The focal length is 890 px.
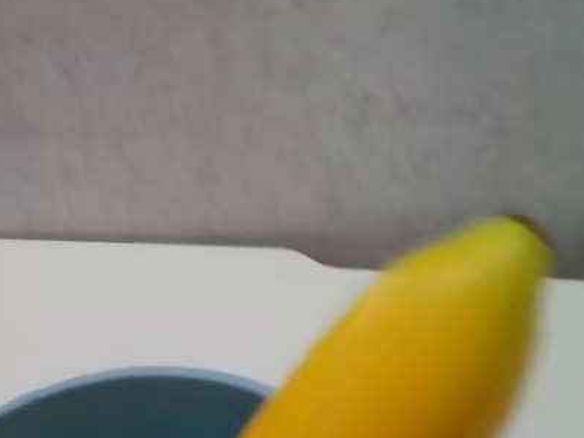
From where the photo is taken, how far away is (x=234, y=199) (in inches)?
26.18

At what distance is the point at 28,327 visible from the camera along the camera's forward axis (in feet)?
2.08

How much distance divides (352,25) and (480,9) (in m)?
0.08

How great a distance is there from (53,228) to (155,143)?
15.7 centimetres

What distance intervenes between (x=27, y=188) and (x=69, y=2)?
0.19 m

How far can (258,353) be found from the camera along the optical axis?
1.780ft

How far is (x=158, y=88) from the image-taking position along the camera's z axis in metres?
0.65

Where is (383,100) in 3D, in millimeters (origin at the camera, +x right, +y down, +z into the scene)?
(58, -76, 571)

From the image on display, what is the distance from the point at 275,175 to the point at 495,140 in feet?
0.53

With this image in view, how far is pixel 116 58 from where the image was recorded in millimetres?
650

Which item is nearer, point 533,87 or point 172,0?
point 533,87

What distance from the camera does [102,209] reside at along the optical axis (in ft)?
2.40

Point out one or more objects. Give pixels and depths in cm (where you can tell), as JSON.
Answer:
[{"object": "banana", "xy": [405, 397]}, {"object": "grey wall", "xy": [199, 30], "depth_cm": 60.6}, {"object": "white desk", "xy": [52, 309], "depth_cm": 64.9}]

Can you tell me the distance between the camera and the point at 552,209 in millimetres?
557

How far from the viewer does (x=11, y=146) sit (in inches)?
29.23

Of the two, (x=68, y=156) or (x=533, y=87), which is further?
(x=68, y=156)

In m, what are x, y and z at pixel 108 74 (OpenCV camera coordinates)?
(-0.138, -0.109, 0.660)

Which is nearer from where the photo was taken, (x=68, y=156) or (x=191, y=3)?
(x=191, y=3)
